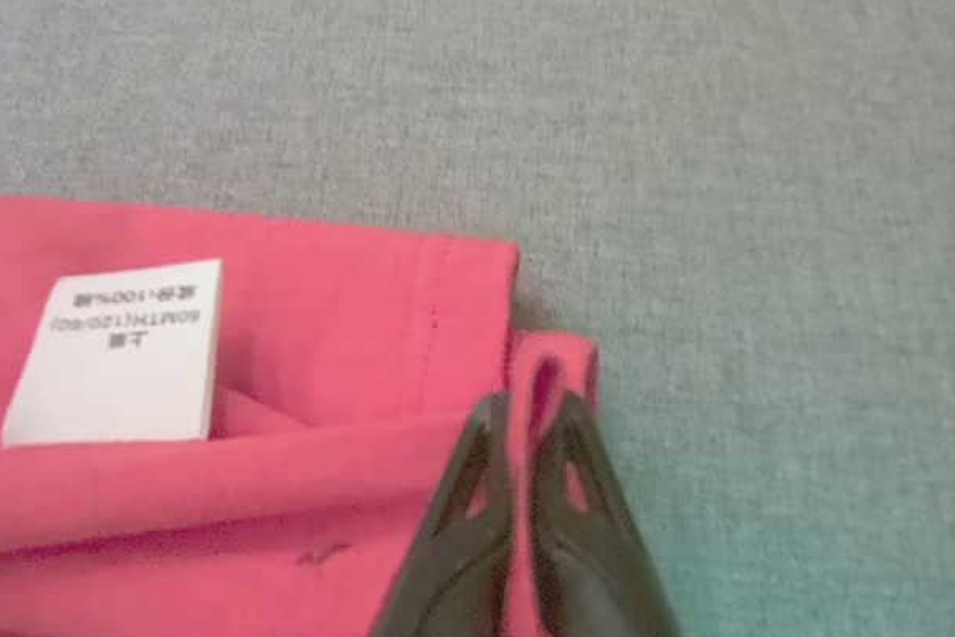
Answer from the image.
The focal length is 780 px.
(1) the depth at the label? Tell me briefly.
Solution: 11.1 cm.
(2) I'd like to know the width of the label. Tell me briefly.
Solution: I'd put it at 2.8 cm.
